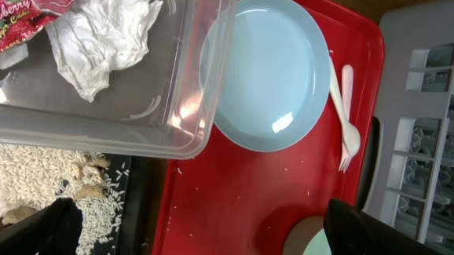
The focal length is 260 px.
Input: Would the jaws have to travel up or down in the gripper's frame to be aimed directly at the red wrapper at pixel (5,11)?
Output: Up
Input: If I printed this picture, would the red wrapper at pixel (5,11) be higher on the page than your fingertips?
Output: Yes
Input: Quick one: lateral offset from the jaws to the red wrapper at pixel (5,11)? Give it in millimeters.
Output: Left by 151 millimeters
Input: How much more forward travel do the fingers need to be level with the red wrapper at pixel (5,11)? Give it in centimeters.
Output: 14.0 centimeters
